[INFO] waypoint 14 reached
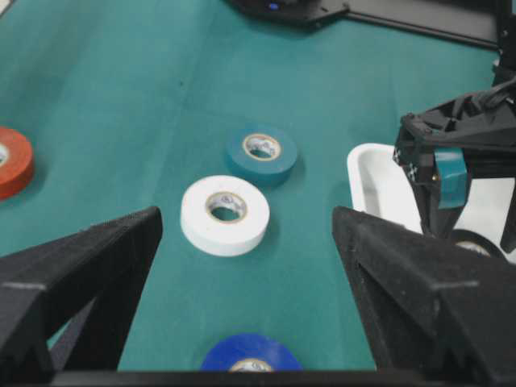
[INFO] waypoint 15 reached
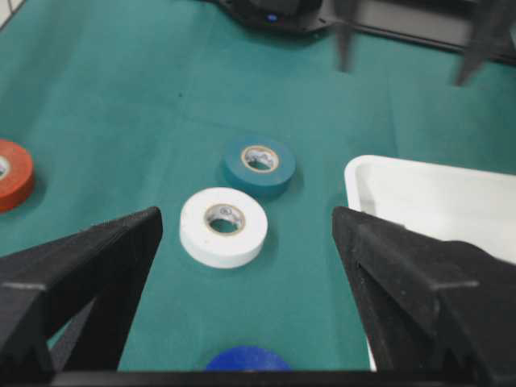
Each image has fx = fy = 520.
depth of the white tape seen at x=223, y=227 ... 0.46 metres
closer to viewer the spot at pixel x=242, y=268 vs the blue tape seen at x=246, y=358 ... the blue tape seen at x=246, y=358
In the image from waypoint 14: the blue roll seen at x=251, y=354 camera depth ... 0.36 metres
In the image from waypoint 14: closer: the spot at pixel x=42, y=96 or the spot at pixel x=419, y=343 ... the spot at pixel x=419, y=343
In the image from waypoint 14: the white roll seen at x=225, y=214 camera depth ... 0.45 metres
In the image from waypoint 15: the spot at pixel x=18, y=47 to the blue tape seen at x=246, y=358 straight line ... 0.43 metres
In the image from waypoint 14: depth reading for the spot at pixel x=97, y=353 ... 0.12 metres
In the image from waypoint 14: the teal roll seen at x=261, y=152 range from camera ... 0.51 metres
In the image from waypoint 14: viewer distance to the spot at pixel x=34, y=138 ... 0.48 metres
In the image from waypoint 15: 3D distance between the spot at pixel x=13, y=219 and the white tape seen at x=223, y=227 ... 0.17 metres
